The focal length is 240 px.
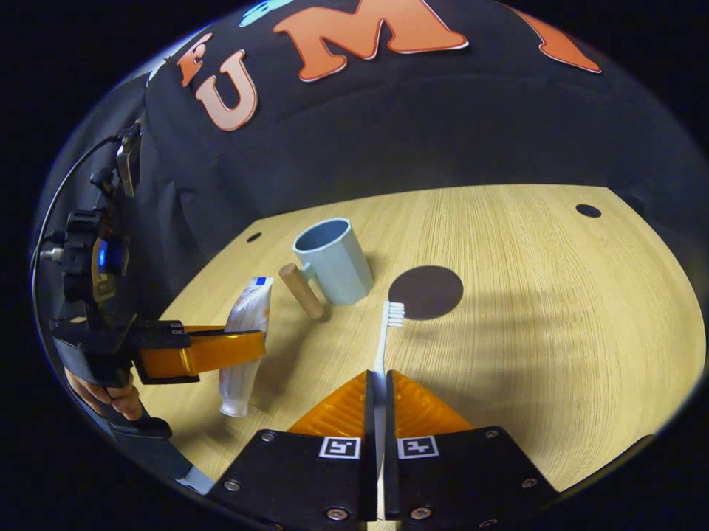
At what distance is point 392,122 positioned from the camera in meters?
0.401

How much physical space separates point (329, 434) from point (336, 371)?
6.51 inches

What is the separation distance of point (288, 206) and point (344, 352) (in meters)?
0.561

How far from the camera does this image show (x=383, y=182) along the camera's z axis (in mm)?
533

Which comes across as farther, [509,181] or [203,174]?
[203,174]

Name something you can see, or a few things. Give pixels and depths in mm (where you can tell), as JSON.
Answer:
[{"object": "cup", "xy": [334, 259], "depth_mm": 259}, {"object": "white toothbrush", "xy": [385, 339]}, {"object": "toothpaste tube", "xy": [249, 307]}, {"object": "coaster", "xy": [427, 292], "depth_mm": 275}]

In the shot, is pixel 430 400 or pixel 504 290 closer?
pixel 430 400

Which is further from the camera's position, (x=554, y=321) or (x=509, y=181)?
(x=509, y=181)

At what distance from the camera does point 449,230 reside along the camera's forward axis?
35.9cm

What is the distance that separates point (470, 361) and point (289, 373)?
0.198 metres

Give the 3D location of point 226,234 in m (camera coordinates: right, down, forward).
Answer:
(-0.499, -0.136, 0.819)

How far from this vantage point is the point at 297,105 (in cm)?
42.5

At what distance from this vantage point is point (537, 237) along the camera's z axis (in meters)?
0.271

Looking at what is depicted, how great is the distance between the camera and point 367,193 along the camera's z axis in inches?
22.27

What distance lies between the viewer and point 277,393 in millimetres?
226

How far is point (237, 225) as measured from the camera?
814mm

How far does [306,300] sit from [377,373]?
0.488 feet

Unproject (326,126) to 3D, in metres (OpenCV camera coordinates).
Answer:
(-0.074, -0.364, 0.458)
